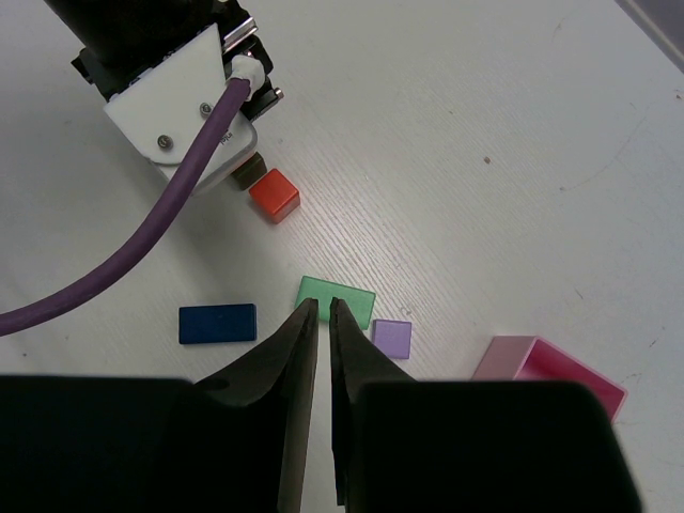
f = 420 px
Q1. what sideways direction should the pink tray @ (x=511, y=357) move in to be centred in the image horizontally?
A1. left

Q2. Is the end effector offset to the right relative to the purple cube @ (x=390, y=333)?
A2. no

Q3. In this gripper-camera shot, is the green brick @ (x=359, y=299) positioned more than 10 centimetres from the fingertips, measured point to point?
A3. yes

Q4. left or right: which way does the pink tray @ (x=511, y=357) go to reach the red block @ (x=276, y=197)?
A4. left

